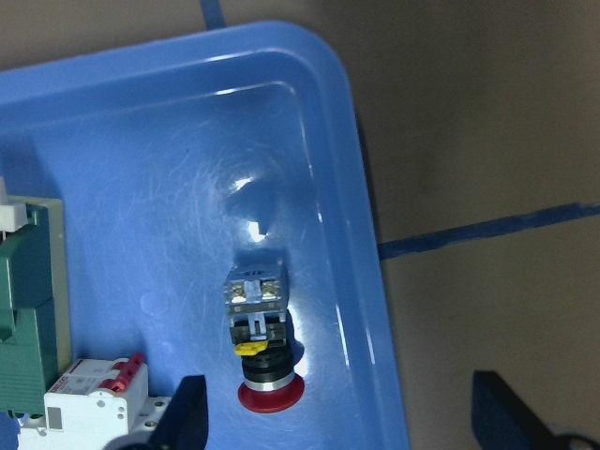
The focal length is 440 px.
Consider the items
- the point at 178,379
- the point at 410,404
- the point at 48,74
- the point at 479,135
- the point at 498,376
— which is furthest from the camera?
the point at 410,404

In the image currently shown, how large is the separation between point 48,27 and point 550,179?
11.13 inches

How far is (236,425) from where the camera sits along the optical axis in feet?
0.925

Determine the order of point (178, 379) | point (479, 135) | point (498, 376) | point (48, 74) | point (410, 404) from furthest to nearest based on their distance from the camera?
1. point (410, 404)
2. point (178, 379)
3. point (479, 135)
4. point (48, 74)
5. point (498, 376)

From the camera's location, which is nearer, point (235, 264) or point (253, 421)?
point (235, 264)

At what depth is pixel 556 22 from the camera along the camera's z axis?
0.749 ft

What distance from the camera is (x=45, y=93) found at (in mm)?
214

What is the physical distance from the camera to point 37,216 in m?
0.229

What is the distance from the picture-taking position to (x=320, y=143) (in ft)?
0.749

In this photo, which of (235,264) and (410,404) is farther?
(410,404)

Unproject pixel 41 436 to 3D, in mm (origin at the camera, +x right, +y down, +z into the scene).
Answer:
(-143, 114, 235)

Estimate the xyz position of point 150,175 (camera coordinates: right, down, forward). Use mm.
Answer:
(-87, -28, 244)

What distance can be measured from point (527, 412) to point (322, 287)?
160 millimetres

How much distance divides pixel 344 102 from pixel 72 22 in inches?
5.54

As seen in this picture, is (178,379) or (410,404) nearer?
(178,379)

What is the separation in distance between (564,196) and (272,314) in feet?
0.604

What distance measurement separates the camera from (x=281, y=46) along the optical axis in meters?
0.207

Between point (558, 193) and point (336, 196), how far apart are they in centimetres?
13.6

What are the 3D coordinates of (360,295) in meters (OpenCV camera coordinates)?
(0.029, 0.038, 0.240)

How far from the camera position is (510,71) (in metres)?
0.236

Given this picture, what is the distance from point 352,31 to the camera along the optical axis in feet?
0.743

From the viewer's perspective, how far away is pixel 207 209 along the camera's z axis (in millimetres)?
249

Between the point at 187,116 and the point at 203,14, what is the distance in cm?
5.1
